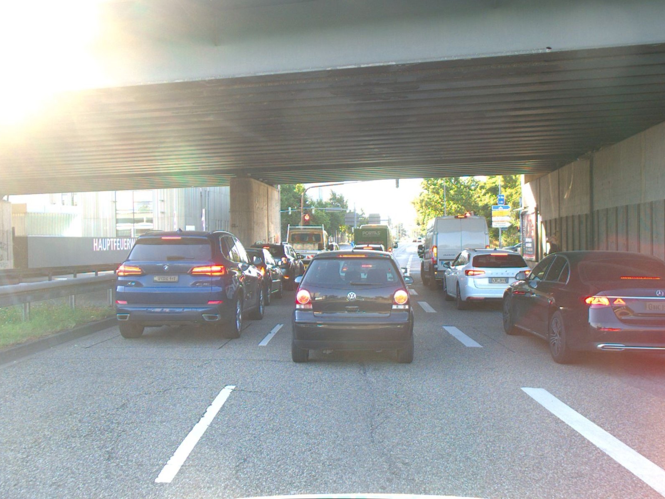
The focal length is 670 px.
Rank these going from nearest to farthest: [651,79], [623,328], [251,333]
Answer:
[623,328] → [251,333] → [651,79]

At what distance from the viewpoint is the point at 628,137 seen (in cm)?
2144

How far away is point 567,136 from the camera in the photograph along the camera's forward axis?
24.2 meters

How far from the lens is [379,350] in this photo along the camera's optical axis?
8.51m

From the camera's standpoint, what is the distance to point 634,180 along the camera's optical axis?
68.6ft

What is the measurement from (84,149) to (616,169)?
1901cm

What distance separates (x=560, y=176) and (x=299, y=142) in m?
13.1

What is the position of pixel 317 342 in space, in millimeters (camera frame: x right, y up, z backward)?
(-196, -1121, -8545)

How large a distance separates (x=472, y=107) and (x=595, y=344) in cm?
1142

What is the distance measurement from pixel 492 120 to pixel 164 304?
1350cm

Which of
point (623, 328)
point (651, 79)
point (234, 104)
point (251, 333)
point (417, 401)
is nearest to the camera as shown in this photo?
point (417, 401)

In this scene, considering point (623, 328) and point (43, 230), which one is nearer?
point (623, 328)

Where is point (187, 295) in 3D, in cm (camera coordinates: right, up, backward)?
(-224, -67, -1038)

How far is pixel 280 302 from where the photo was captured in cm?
1856

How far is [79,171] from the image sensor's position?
108 feet

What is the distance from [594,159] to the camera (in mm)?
25225

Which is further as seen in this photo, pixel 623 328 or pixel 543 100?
pixel 543 100

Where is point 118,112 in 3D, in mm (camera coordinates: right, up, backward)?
(-5831, 3565, -18266)

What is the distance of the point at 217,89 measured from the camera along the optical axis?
51.9 feet

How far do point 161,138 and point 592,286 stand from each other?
57.6 ft

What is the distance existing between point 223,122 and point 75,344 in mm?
10907

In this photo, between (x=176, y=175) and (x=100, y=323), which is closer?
(x=100, y=323)

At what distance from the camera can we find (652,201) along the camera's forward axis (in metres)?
19.4
